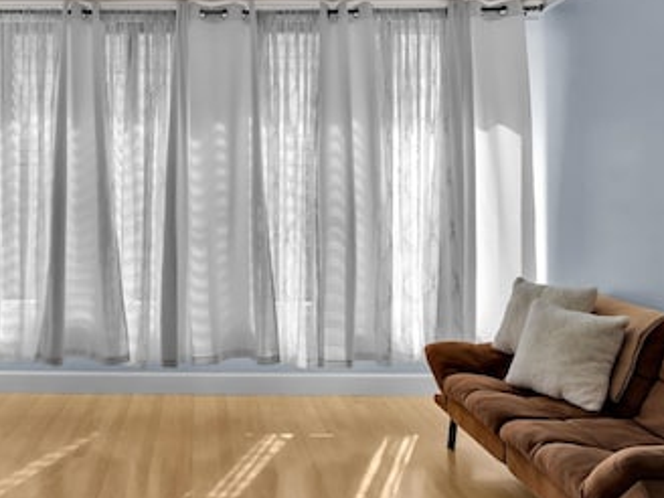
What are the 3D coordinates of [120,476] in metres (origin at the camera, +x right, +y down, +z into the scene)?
(-1.03, 1.10, 3.24)

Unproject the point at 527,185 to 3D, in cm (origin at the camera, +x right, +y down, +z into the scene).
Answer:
(123, -43, 459)

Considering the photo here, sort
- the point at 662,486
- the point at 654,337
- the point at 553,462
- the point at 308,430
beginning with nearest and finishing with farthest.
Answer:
the point at 662,486 < the point at 553,462 < the point at 654,337 < the point at 308,430

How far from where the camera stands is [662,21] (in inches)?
138

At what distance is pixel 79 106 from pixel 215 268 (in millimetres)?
1385

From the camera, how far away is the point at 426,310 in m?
4.56

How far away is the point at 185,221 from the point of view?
4.25 m

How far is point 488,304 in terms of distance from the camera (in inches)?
182

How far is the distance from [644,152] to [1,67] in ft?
12.5

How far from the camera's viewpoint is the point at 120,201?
4.25 m

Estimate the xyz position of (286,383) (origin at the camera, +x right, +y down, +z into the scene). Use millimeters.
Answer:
(-326, 896, 4614)

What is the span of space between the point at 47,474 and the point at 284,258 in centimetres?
193

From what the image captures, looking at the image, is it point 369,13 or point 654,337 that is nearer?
point 654,337

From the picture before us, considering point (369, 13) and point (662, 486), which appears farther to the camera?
point (369, 13)

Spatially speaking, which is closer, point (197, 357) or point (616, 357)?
point (616, 357)

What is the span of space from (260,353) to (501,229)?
1.75 m

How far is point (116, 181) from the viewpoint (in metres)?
4.23

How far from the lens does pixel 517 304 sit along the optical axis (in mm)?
3910

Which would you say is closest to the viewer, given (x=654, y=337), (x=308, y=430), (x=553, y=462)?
(x=553, y=462)

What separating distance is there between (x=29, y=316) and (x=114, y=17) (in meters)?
2.06

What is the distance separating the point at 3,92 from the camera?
406cm

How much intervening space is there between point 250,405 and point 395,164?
1.83 metres

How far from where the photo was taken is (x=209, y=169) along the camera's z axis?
14.0 feet
